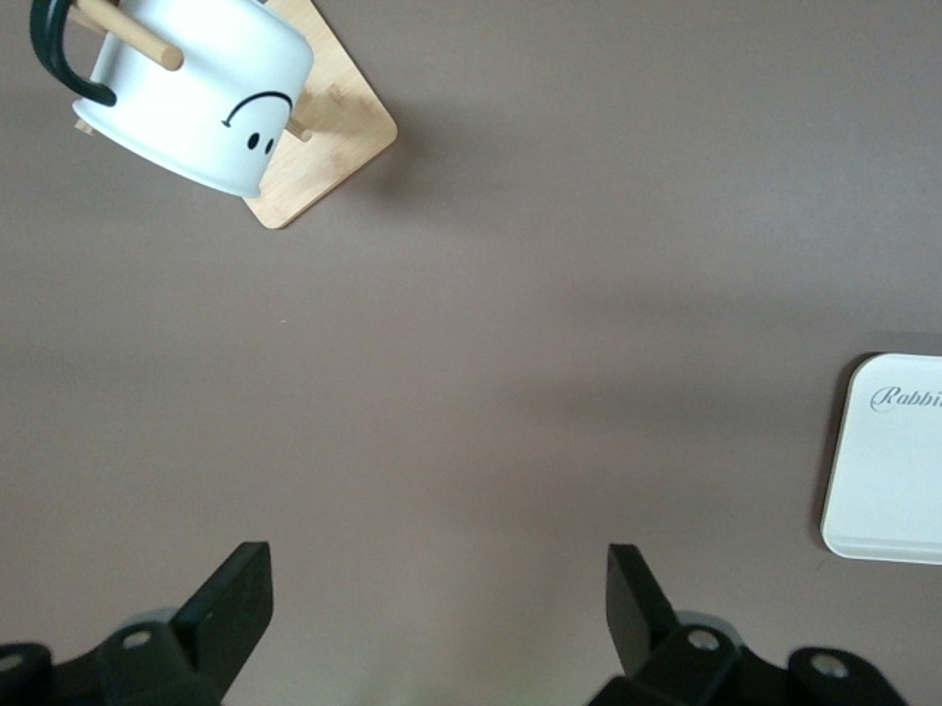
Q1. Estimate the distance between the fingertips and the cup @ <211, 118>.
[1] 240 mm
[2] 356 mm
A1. 1

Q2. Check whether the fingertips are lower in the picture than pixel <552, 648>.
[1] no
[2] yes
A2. 1

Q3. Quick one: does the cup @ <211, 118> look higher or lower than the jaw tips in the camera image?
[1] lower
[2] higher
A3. 2

